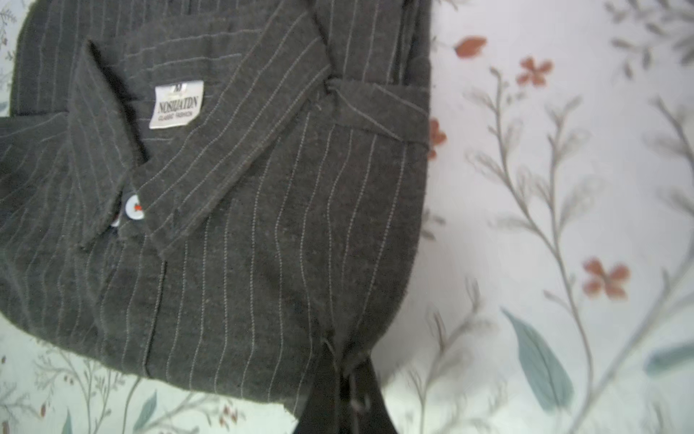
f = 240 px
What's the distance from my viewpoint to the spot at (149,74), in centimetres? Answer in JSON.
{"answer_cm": 13.9}
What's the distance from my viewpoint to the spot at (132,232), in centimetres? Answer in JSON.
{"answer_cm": 13.4}
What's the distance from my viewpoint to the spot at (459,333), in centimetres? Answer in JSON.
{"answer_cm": 9.9}
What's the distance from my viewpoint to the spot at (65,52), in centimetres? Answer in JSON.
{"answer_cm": 16.8}
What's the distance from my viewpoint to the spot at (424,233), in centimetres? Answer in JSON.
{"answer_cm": 10.5}
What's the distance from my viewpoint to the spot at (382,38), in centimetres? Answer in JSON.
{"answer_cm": 10.9}
